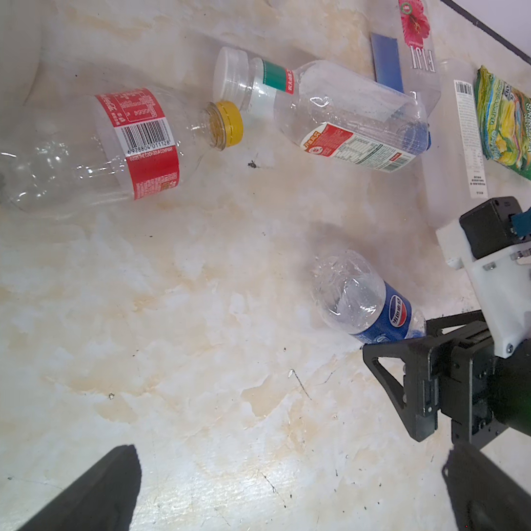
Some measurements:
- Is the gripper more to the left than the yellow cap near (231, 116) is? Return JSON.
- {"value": false}
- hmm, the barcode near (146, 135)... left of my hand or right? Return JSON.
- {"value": "left"}
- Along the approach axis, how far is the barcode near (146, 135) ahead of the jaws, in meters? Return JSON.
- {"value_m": 0.153}
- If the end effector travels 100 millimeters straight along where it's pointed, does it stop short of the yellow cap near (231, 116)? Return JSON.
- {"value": true}
